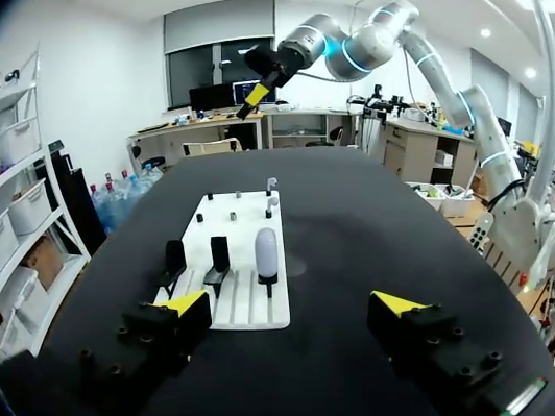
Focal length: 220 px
Query: camera to the spot at (210, 53) distance pls
Answer in centimeters.
Result: It's 245 cm away.
Query: camera to the spot at (228, 197) distance pls
Answer in centimeters.
Result: It's 44 cm away.
Query: camera to the spot at (203, 116) distance pls
Answer in centimeters.
Result: It's 232 cm away.
